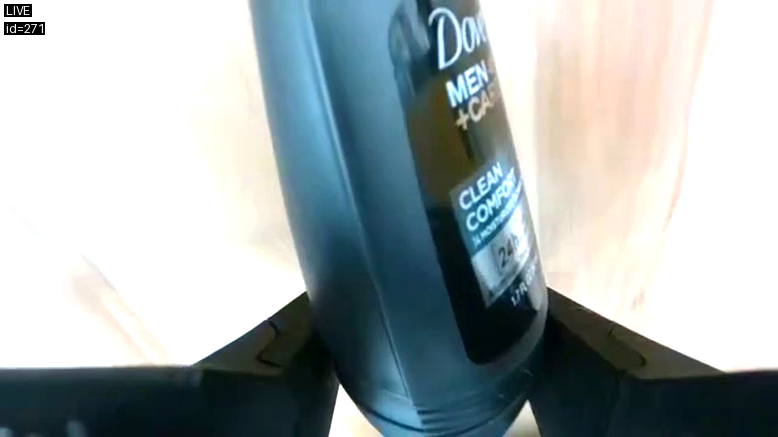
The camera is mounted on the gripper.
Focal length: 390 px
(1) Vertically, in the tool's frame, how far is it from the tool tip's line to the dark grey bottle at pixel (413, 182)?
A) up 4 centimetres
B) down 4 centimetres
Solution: A
